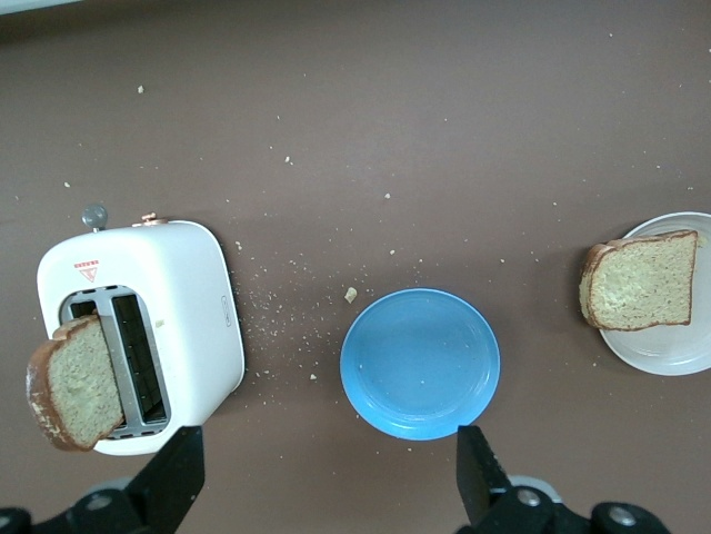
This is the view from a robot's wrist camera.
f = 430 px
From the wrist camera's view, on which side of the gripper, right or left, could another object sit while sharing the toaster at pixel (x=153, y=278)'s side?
Left

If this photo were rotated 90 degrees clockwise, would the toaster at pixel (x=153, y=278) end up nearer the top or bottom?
Top

